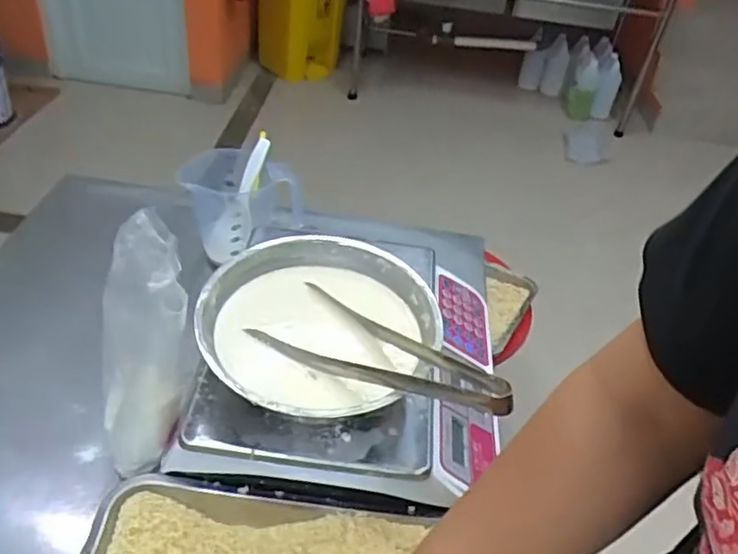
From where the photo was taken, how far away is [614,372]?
1.392 ft

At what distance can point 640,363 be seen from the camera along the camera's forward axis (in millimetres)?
417

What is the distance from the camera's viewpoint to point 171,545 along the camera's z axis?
58.8cm

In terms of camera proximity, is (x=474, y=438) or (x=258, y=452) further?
(x=474, y=438)

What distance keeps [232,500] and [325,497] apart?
0.088m

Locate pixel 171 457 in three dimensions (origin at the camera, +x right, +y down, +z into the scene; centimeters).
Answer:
(-18.5, 17.0, 60.6)

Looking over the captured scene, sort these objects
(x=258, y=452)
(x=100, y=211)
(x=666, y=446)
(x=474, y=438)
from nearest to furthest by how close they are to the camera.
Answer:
1. (x=666, y=446)
2. (x=258, y=452)
3. (x=474, y=438)
4. (x=100, y=211)

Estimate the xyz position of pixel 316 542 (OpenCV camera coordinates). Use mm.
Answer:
(-48, 242, 589)

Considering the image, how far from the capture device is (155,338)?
65.0 centimetres

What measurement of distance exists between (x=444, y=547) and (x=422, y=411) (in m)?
0.181

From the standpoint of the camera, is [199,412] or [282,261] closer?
[199,412]

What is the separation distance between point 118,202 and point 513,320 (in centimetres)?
89.0

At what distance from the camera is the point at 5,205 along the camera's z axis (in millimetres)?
2272

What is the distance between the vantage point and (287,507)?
60.9cm

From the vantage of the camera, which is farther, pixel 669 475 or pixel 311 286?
pixel 311 286

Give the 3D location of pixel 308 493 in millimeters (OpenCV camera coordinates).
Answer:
(-57, 204, 607)

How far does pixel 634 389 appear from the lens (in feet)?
1.374

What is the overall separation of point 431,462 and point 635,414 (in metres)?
0.228

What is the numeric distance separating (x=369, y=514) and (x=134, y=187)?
0.670m

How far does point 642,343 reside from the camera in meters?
0.418

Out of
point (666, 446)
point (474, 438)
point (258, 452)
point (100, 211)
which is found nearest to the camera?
point (666, 446)

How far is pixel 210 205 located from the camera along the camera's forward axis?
836mm

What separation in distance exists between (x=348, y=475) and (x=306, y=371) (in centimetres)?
10.4
